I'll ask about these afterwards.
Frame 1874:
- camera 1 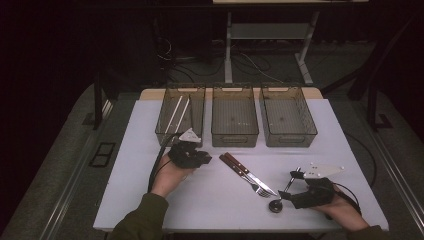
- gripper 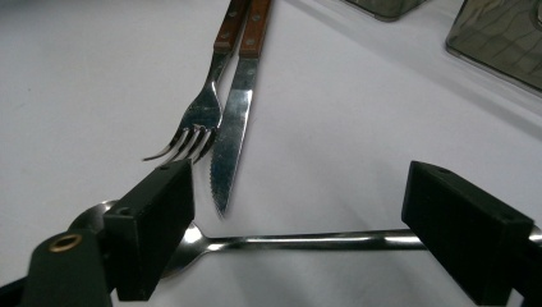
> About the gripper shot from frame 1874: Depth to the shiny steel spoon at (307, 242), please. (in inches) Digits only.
5
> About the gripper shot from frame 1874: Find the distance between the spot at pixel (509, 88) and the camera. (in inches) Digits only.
6
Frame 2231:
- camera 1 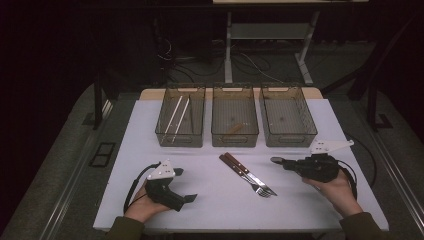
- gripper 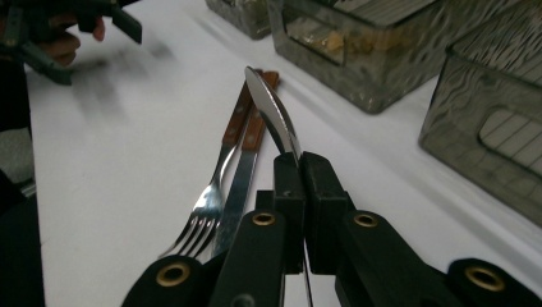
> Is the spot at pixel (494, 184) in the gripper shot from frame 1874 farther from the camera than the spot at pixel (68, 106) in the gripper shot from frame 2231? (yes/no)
no
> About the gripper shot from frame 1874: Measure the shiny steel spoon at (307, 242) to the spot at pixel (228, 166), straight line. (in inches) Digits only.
2
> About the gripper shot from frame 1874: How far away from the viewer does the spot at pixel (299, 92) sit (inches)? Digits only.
7
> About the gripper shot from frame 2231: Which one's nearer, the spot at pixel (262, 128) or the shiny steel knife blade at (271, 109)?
shiny steel knife blade at (271, 109)
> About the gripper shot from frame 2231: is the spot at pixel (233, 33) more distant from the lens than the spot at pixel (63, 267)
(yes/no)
yes
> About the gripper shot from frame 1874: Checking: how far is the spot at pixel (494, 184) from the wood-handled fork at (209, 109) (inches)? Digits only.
6
